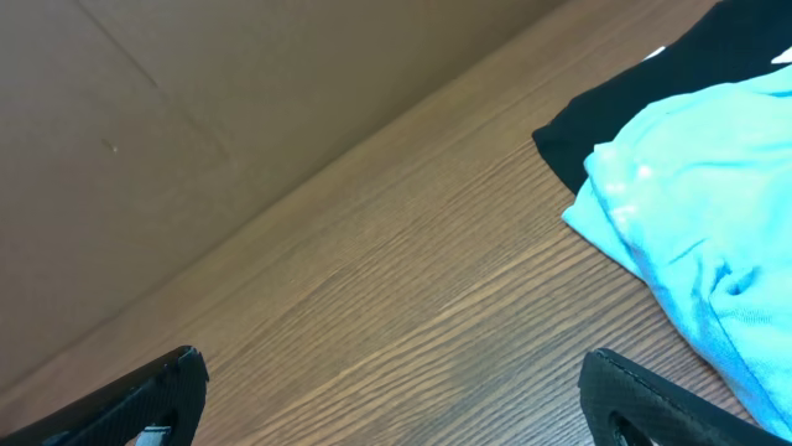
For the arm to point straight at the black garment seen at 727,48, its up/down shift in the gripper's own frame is 6.4 cm up.
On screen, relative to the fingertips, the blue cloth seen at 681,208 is higher.
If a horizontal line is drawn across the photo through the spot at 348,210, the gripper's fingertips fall below it.
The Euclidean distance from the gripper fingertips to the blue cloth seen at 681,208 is 22.5 cm.
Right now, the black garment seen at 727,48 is 42.0 cm from the gripper tips.
